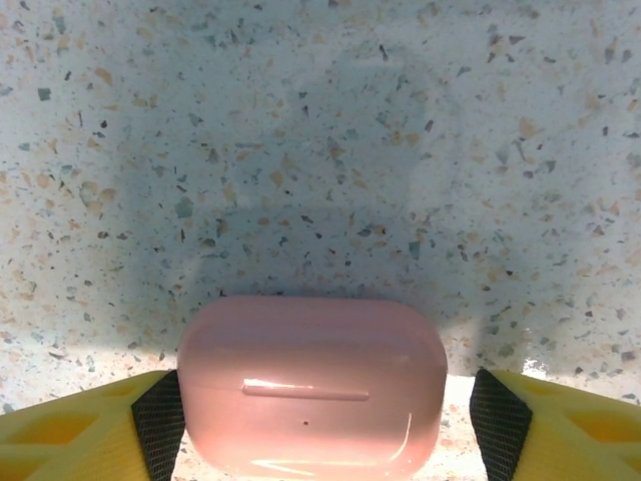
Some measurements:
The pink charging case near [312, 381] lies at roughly 8.1 cm from the camera.
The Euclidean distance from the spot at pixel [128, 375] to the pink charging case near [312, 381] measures 5.8 cm.
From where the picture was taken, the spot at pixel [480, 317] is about 9.4 cm away.
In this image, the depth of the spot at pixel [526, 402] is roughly 7.1 cm.
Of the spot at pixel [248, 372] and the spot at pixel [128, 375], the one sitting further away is the spot at pixel [128, 375].
